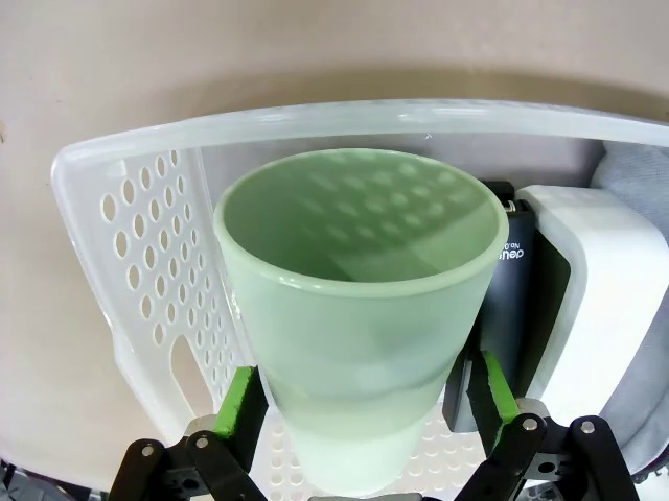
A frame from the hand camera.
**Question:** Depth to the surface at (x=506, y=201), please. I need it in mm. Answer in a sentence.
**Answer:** The image puts the surface at (x=506, y=201) at a depth of 144 millimetres.

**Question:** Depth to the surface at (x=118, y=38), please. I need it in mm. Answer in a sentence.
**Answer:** The image puts the surface at (x=118, y=38) at a depth of 117 millimetres.

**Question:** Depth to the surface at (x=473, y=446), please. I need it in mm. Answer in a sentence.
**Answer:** The image puts the surface at (x=473, y=446) at a depth of 211 millimetres.

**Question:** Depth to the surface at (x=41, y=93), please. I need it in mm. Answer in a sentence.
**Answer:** The image puts the surface at (x=41, y=93) at a depth of 123 millimetres.

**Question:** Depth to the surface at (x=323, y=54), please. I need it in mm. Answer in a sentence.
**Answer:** The image puts the surface at (x=323, y=54) at a depth of 132 millimetres.

